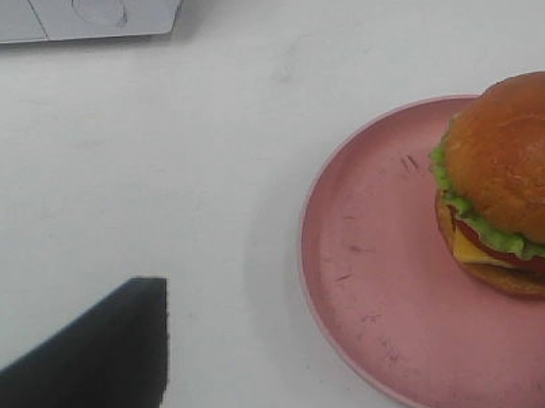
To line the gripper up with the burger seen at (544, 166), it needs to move 0.089m right.
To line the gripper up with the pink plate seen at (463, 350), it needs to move 0.056m right.
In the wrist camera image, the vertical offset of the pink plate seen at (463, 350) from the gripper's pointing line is 0.155m down.
